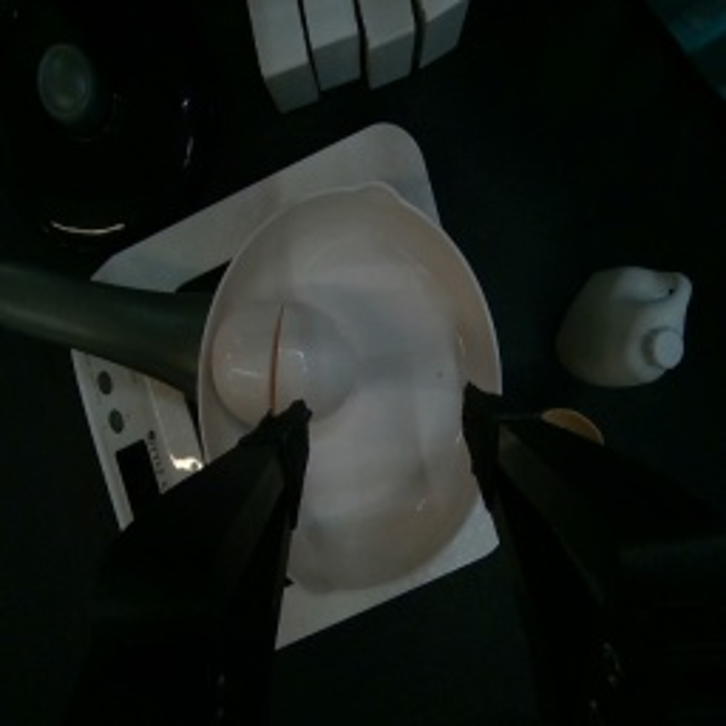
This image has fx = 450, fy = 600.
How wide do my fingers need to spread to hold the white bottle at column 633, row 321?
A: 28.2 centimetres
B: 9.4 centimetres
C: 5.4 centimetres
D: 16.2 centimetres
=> C
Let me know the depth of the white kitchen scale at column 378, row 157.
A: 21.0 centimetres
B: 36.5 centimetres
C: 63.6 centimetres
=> A
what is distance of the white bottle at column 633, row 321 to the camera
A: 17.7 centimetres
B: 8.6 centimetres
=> A
